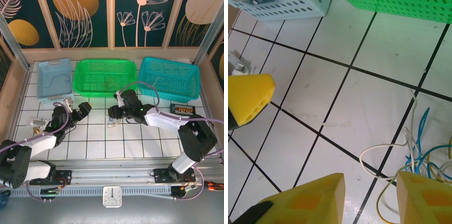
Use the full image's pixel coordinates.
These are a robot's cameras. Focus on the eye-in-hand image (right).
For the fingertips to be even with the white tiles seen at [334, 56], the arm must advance 20.9 centimeters.
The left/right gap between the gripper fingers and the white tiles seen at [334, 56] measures 4.9 centimeters to the left.
